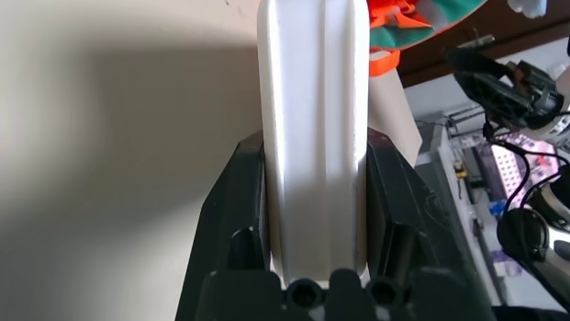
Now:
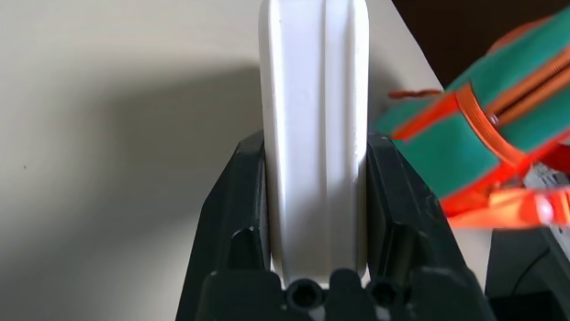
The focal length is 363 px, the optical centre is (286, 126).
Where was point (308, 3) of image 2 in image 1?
moved
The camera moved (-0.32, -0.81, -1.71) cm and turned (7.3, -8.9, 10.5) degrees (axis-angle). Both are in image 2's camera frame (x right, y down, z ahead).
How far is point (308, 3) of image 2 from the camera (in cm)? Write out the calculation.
In image 1: it moved, so can't triangulate
Depth by eye ≈ 9.1 cm
